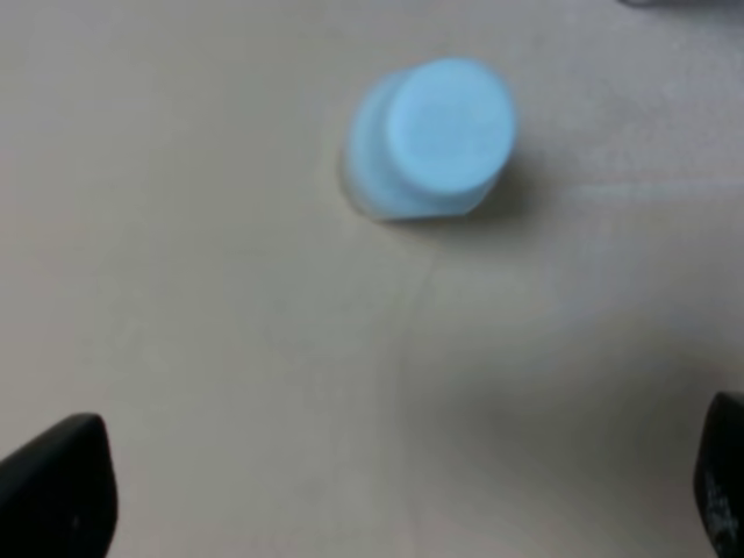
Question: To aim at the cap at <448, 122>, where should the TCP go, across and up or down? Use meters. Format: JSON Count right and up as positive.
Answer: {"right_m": 0.016, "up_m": 0.041}

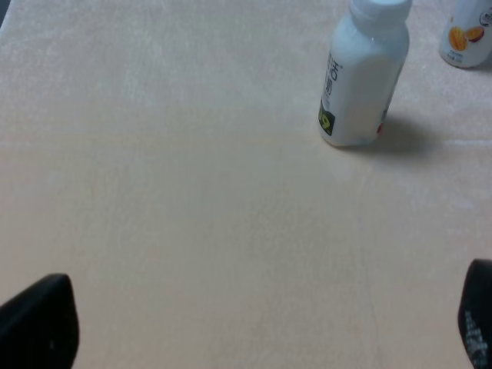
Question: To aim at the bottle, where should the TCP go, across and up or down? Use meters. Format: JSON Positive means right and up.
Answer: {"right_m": 0.081, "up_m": 0.015}

